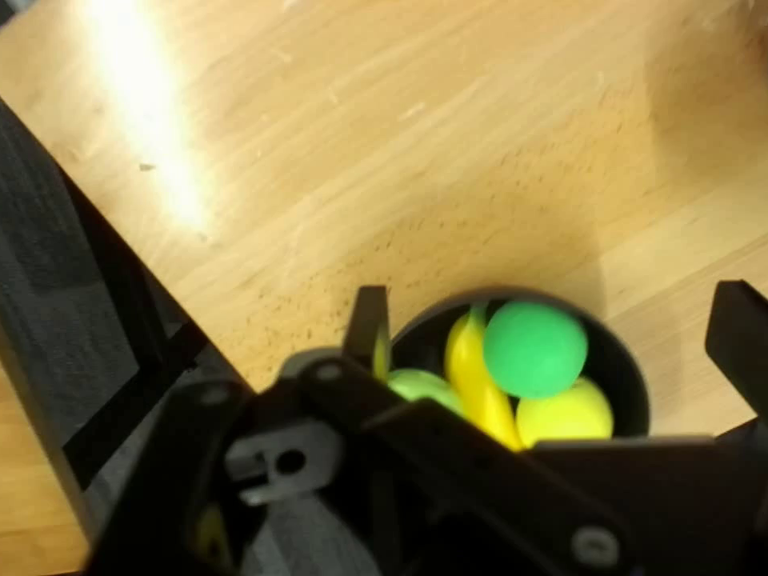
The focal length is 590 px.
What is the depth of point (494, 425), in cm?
34.5
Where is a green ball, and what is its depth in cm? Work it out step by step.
Position in the image: (536, 338)
Edges: (484, 342), (585, 359)
Apparent size = sqrt((585 - 484)**2 + (359 - 342)**2) = 102 px
Physical size ~ 5.6 cm
Depth = focal length * physical size / apparent size = 590 * 5.6 / 102 = 32.4 cm
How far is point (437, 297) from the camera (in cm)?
37.5
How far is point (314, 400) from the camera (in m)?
0.105
